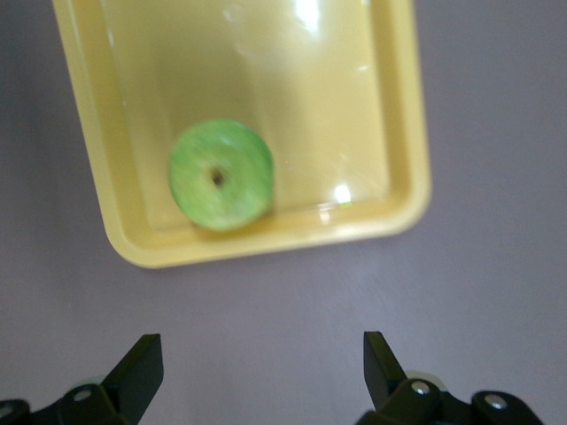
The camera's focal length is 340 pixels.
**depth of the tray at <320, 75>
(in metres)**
The camera sees the tray at <320, 75> at a depth of 0.286 metres.

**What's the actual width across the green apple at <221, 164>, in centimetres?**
For the green apple at <221, 164>, the width is 7.1 centimetres.

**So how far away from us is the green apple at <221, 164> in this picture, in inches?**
The green apple at <221, 164> sits 9.0 inches from the camera.

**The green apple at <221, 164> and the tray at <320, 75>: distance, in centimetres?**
The actual distance between the green apple at <221, 164> and the tray at <320, 75> is close to 12.3 centimetres.

